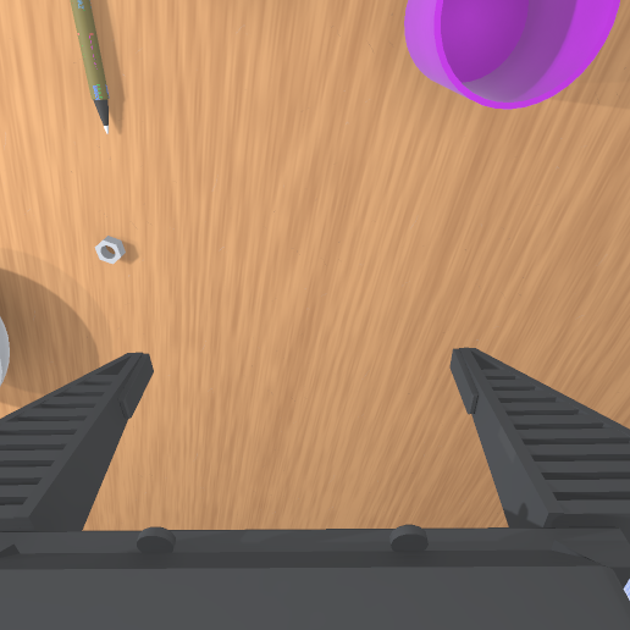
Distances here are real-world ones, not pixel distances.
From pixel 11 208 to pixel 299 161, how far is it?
24.3 centimetres

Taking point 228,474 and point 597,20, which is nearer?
point 597,20

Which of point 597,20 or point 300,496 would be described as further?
point 300,496

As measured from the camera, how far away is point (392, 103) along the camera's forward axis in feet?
1.057

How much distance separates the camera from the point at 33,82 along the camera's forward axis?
326 millimetres

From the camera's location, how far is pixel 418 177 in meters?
0.349

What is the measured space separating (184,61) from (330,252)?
174 millimetres

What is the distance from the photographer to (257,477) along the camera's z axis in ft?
1.780

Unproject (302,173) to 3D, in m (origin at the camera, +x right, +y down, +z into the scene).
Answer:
(-0.010, -0.109, 0.351)

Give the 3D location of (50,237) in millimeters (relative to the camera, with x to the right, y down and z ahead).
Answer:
(-226, -66, 389)

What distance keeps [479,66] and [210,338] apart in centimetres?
31.4

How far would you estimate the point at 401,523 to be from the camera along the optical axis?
576 mm

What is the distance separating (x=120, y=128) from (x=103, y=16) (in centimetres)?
7.0

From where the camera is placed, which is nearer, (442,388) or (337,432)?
(442,388)

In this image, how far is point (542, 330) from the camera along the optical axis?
41.6 centimetres

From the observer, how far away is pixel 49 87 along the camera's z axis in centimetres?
32.7

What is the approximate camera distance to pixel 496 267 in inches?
15.17
